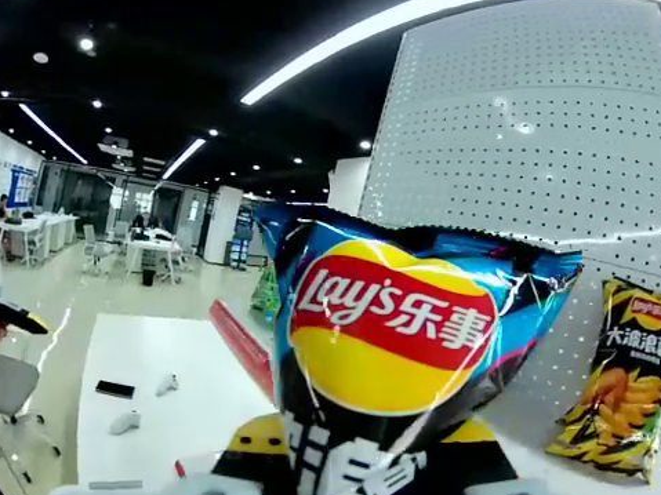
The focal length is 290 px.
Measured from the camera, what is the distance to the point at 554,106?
1.109 feet

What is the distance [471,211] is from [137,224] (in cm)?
733.9

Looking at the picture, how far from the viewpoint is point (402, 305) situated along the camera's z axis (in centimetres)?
6.6

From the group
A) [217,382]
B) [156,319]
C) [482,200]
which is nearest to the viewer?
[482,200]

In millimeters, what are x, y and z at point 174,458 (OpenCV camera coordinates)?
(-477, 585, 585)

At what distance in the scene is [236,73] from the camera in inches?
96.37

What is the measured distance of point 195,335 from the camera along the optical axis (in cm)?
153.3

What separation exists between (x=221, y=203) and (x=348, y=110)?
16.208ft

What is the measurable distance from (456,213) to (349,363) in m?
0.471

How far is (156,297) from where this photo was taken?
4.224m

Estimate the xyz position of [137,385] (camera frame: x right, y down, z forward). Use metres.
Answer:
(-0.791, 0.517, 0.876)

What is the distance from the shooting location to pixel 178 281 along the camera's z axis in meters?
5.268

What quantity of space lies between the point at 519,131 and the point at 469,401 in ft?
1.634

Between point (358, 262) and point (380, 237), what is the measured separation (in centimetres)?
1.4

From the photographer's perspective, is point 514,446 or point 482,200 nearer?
point 514,446

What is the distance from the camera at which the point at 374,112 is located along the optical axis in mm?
2780

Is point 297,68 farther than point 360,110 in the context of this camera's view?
No

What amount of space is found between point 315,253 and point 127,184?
25.654 ft

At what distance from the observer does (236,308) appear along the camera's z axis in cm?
45.1

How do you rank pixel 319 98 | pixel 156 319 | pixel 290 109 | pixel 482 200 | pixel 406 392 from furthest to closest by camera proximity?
pixel 290 109, pixel 319 98, pixel 156 319, pixel 482 200, pixel 406 392

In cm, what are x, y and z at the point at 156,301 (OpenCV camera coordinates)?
(-284.8, 79.6, 406.9)

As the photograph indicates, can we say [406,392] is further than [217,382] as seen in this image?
No

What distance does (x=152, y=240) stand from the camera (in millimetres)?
5134
